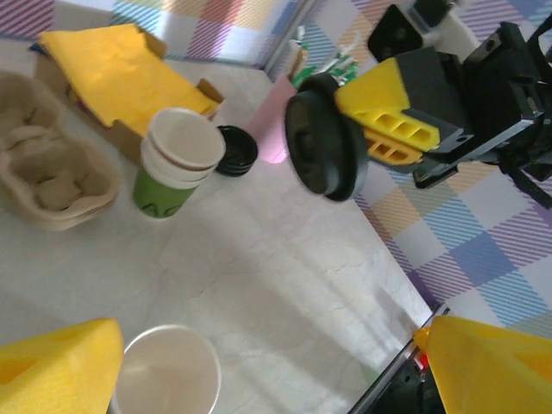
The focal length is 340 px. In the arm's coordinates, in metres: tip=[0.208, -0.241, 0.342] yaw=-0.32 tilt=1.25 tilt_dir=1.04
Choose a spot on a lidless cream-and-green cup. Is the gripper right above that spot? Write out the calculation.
Lidless cream-and-green cup: at (163, 375)
Where the gripper would land: below the picture
Error right in the picture ≈ 0.060 m
Error up in the picture ≈ 0.075 m
Picture right, in the arm's axes = (cos(yaw), sin(yaw)) = (cos(-0.32), sin(-0.32)) = (0.949, -0.315)
Picture up, in the arm's axes = (-sin(yaw), cos(yaw)) = (0.315, 0.949)
Move = error right * picture right + error up * picture up = 0.060 * (0.949, -0.315) + 0.075 * (0.315, 0.949) = (0.081, 0.052) m
New position = tip + move = (0.208, -0.241) + (0.081, 0.052) = (0.289, -0.189) m
Distance to move = sqrt(0.081^2 + 0.052^2) = 0.096 m
Lined up (within 0.02 m)? 0.096 >= 0.02, so no
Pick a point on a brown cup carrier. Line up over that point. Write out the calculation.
Brown cup carrier: at (42, 172)
Where the gripper would land: below the picture
Error right in the picture ≈ -0.134 m
Error up in the picture ≈ 0.255 m
Picture right, in the arm's axes = (cos(yaw), sin(yaw)) = (cos(-0.32), sin(-0.32)) = (0.949, -0.315)
Picture up, in the arm's axes = (-sin(yaw), cos(yaw)) = (0.315, 0.949)
Move = error right * picture right + error up * picture up = -0.134 * (0.949, -0.315) + 0.255 * (0.315, 0.949) = (-0.047, 0.284) m
New position = tip + move = (0.208, -0.241) + (-0.047, 0.284) = (0.161, 0.043) m
Distance to move = sqrt((-0.047)^2 + 0.284^2) = 0.288 m
Already lined up (within 0.02 m)? 0.288 >= 0.02, so no
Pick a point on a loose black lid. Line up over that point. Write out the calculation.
Loose black lid: at (323, 147)
Where the gripper would land: below the picture
Error right in the picture ≈ 0.043 m
Error up in the picture ≈ 0.125 m
Picture right, in the arm's axes = (cos(yaw), sin(yaw)) = (cos(-0.32), sin(-0.32)) = (0.949, -0.315)
Picture up, in the arm's axes = (-sin(yaw), cos(yaw)) = (0.315, 0.949)
Move = error right * picture right + error up * picture up = 0.043 * (0.949, -0.315) + 0.125 * (0.315, 0.949) = (0.080, 0.105) m
New position = tip + move = (0.208, -0.241) + (0.080, 0.105) = (0.288, -0.136) m
Distance to move = sqrt(0.080^2 + 0.105^2) = 0.132 m
Already lined up (within 0.02 m)? 0.132 >= 0.02, so no
